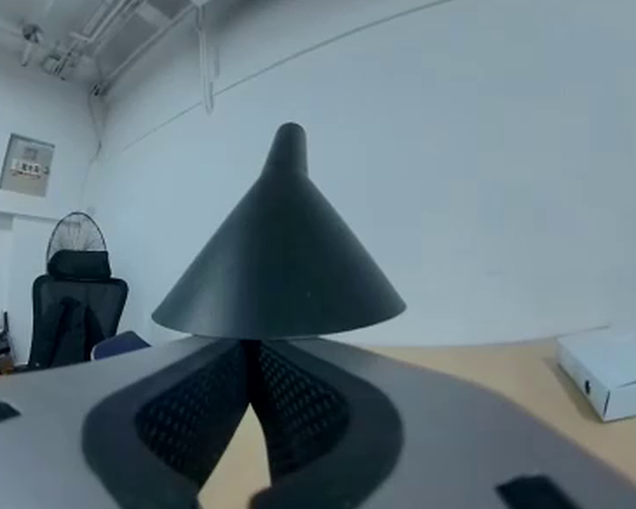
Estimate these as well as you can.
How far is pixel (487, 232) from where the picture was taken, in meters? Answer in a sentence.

Measured from the camera, pixel (487, 232) is 0.88 metres away.

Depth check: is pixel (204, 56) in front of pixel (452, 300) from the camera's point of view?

no

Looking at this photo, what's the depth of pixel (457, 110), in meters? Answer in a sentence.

The distance from the camera to pixel (457, 110) is 0.90 metres.

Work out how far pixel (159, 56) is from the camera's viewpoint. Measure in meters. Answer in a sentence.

The photo places pixel (159, 56) at a depth of 1.63 metres.

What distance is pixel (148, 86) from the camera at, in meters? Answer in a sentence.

The camera is separated from pixel (148, 86) by 1.67 metres.

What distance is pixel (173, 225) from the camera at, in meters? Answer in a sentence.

From the lens, pixel (173, 225) is about 1.46 metres away.

